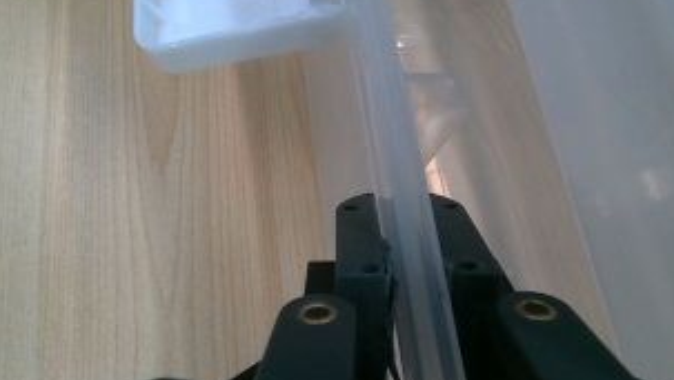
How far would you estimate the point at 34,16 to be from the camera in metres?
0.19

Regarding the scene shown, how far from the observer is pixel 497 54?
224 millimetres

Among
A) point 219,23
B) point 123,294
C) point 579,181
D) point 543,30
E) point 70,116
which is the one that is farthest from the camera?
point 543,30

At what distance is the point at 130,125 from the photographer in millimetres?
182

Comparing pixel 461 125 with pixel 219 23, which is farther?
pixel 461 125

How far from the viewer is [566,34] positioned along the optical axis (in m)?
0.23

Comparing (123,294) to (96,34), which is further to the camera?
(96,34)

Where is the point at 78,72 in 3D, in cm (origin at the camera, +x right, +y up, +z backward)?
(-9.8, 4.5, -18.7)

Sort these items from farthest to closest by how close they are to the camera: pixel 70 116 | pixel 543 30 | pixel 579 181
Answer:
pixel 543 30 → pixel 579 181 → pixel 70 116

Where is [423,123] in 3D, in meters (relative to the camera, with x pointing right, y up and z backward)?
(0.037, 0.028, -0.204)

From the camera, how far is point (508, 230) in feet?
0.63

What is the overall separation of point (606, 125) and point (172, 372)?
8.13 inches

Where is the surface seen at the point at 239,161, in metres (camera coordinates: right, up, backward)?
(-0.036, 0.011, -0.183)

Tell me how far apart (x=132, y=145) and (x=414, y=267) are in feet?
0.44

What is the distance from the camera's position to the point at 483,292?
7.6 cm

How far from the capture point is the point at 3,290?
0.15m

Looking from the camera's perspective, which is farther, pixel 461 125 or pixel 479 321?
pixel 461 125

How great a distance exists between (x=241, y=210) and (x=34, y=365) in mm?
79

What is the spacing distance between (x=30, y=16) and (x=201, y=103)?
7.5cm

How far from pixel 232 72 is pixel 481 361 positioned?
158 millimetres

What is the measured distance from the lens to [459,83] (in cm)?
21.5

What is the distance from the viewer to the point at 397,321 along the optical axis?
8.3 cm

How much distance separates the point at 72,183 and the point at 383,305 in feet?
0.45
